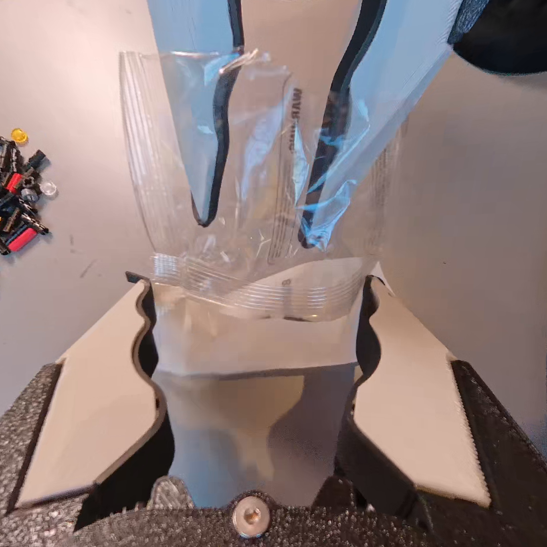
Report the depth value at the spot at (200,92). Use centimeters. 9.2 cm
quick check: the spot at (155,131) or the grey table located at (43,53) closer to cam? the spot at (155,131)
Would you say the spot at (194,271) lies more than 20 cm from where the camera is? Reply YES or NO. NO
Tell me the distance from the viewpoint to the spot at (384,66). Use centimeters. 9.2 cm
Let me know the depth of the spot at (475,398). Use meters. 0.077 m
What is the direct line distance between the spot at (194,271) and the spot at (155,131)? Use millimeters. 47 mm
